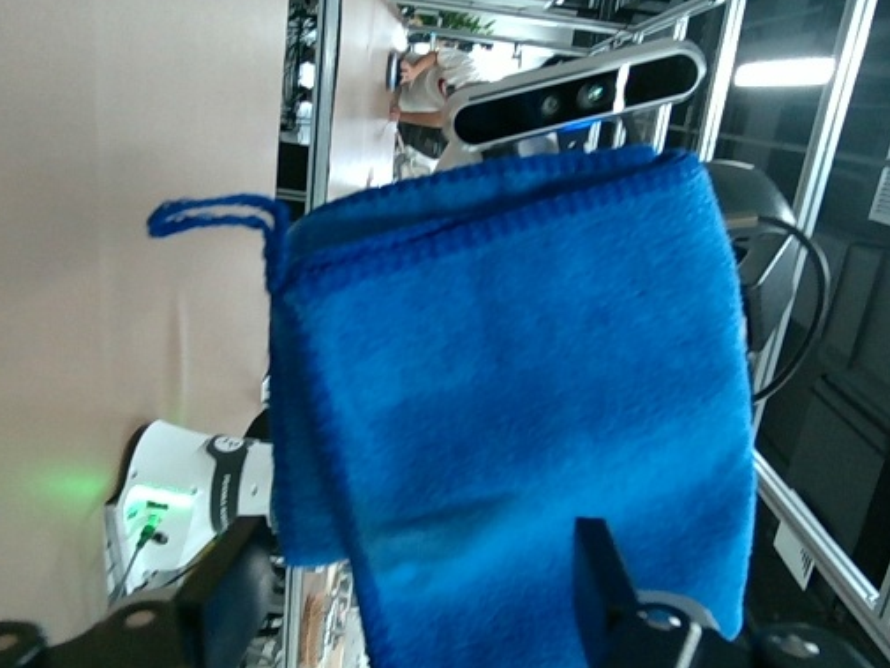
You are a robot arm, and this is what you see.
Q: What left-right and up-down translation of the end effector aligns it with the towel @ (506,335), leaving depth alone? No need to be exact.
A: 2 cm to the right and 6 cm up
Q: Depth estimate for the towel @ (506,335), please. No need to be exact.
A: 15 cm
